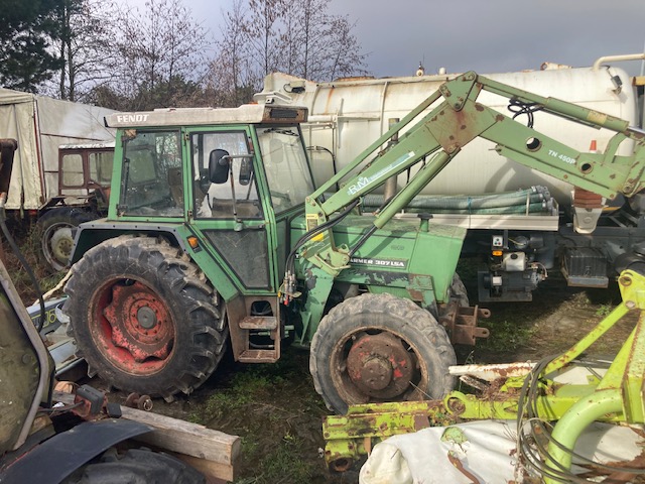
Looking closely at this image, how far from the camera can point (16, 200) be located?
9367 mm

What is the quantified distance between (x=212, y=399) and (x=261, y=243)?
1383 mm

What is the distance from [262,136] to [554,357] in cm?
254

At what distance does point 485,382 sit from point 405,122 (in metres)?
2.01

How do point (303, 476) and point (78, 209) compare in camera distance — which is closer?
point (303, 476)

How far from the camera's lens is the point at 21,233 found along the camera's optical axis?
31.6 ft

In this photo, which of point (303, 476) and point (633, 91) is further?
point (633, 91)

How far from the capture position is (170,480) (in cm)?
185

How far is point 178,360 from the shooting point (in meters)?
3.84

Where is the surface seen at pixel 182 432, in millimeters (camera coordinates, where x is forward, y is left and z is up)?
(2111, 599, -815)

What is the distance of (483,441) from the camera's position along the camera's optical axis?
2.33 meters

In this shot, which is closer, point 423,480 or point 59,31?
point 423,480

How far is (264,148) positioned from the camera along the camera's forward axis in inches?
152

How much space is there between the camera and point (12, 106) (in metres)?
9.30

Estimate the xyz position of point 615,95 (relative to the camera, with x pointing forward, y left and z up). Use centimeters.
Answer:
(532, -316, 159)

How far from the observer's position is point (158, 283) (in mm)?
3754

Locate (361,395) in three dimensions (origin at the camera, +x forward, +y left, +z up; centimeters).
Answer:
(364, -29, -114)

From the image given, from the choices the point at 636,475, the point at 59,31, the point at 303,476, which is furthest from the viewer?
the point at 59,31

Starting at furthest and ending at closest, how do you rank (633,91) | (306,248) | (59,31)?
(59,31)
(633,91)
(306,248)

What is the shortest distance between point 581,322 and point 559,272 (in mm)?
929

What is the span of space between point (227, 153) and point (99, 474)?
241cm

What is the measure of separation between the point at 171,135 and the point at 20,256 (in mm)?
2206

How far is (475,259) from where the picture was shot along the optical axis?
6.18 m
